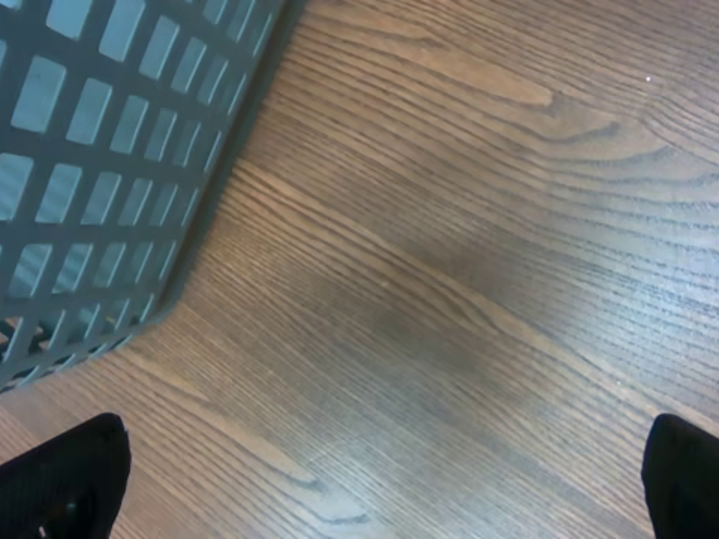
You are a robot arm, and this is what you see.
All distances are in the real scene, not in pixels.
d(the point at <322, 36>, the point at <322, 171>): 0.089 m
the point at <183, 208> to the point at <102, 508> straight line: 0.231 m
distance from the point at <411, 198> to the point at <330, 512>: 0.215 m
the point at <411, 198> distance from lens: 0.304 m
range to the point at <322, 171>: 0.322 m
depth to the point at <183, 208>: 0.299 m
the point at <322, 36> camera depth: 0.321 m
